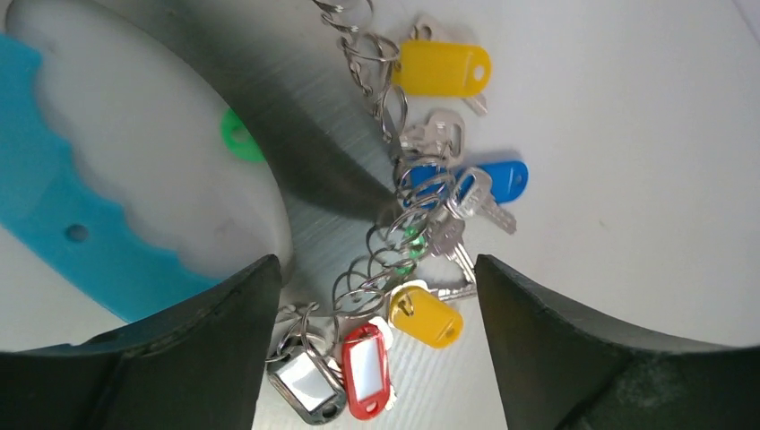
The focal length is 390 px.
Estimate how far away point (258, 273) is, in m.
0.122
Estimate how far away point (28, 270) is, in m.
0.115
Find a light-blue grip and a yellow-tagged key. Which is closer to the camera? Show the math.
Light-blue grip: pixel (130, 273), depth ≈ 12.7 cm
Yellow-tagged key: pixel (442, 69), depth ≈ 15.7 cm
Depths: 12.7 < 15.7
Closer: light-blue grip
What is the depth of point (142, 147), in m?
0.122
